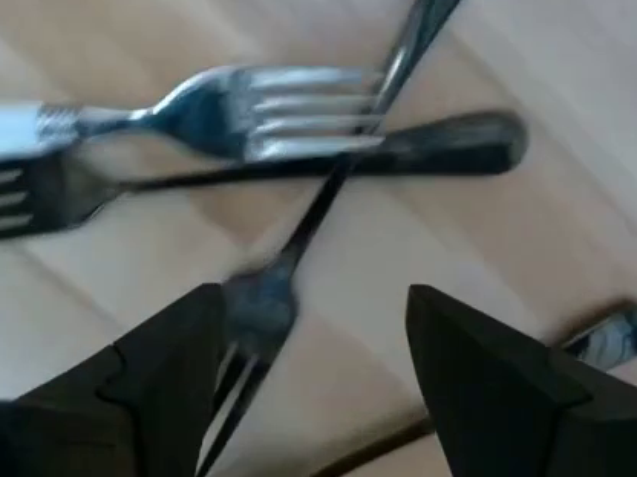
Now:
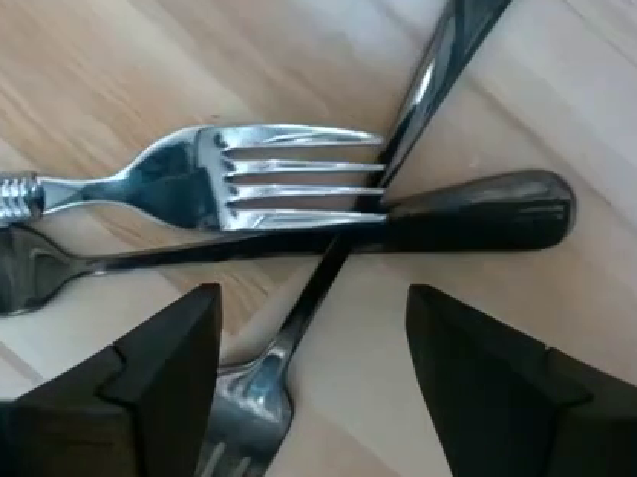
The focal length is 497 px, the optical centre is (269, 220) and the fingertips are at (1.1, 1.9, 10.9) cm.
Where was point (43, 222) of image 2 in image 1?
[85, 148]
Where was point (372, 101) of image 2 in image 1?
[369, 43]
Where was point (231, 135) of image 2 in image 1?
[256, 75]
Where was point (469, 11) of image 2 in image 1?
out of view
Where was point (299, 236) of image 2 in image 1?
[306, 161]
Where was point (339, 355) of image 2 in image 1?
[338, 265]
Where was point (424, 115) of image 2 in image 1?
[410, 62]
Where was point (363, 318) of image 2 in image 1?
[359, 231]
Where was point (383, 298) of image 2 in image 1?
[374, 214]
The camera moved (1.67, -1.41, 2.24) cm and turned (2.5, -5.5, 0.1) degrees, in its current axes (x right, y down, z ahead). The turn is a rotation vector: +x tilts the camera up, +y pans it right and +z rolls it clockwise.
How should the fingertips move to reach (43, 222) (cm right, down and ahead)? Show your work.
Same point in image 1: (85, 148)
Lens distortion: small
Without the rotation = (85, 148) rotated by (-2.5, 5.5, -0.1) degrees = (138, 172)
Parallax in x = 138 - 43 = 95 px
Pixels from centre = 138 - 269 = -131 px
Depth = (focal length * move right - pixels from centre * move ahead) / parallax = (497 * 1.67 - (-131) * 2.24) / 95 = (829.99 - (-293.44)) / 95 = 1123.43 / 95 = 11.8 cm
Right of the camera = (x - centre x) * depth / focal length = (43 - 269) * 11.8 / 497 = -5.4 cm
Down from the camera = (y - centre y) * depth / focal length = (222 - 220) * 11.8 / 497 = 0.0 cm
From the fingertips = (right, down, depth) - fingertips = (-5.4, 0.0, 11.8) - (1.1, 1.9, 10.9) = (-6.5, -1.9, 0.9) cm
Between the fingers? no
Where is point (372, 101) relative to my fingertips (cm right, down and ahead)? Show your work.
Same point in image 1: (369, 43)
Lens distortion: small
Without the rotation = (369, 43) rotated by (-2.5, 5.5, -0.1) degrees = (418, 63)
Parallax in x = 418 - 372 = 46 px
Pixels from centre = 418 - 269 = 149 px
Depth = (focal length * move right - pixels from centre * move ahead) / parallax = (497 * 1.67 - 149 * 2.24) / 46 = (829.99 - 333.76) / 46 = 496.23 / 46 = 10.8 cm
Right of the camera = (x - centre x) * depth / focal length = (372 - 269) * 10.8 / 497 = 2.2 cm
Down from the camera = (y - centre y) * depth / focal length = (101 - 220) * 10.8 / 497 = -2.6 cm
From the fingertips = (right, down, depth) - fingertips = (2.2, -2.6, 10.8) - (1.1, 1.9, 10.9) = (1.1, -4.5, -0.1) cm
Between the fingers? no
